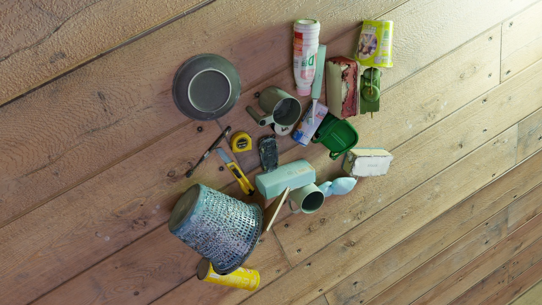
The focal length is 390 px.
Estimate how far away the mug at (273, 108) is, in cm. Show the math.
Edges: (245, 108), (301, 108)
Actual span across the line of sight ≈ 14.9 cm
Span in the image = 301 − 245 = 56 px
Distance from the camera = focal length × actual span / span in the image = 390 × 14.9 / 56 = 103.8 cm
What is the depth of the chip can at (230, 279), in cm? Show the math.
Edges: (197, 267), (259, 281)
Actual span across the line of sight ≈ 21.2 cm
Span in the image = √((259 − 197)² + (281 − 267)²) = 64 px
Distance from the camera = focal length × actual span / span in the image = 390 × 21.2 / 64 = 129.2 cm
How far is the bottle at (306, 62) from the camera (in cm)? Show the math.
Edges: (307, 19), (305, 96)
Actual span across the line of sight ≈ 20.5 cm
Span in the image = √((307 − 305)² + (96 − 19)²) = 77 px
Distance from the camera = focal length × actual span / span in the image = 390 × 20.5 / 77 = 103.8 cm
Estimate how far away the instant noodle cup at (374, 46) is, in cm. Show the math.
Edges: (374, 19), (374, 66)
Actual span across the line of sight ≈ 13.1 cm
Span in the image = 66 − 19 = 47 px
Distance from the camera = focal length × actual span / span in the image = 390 × 13.1 / 47 = 108.7 cm
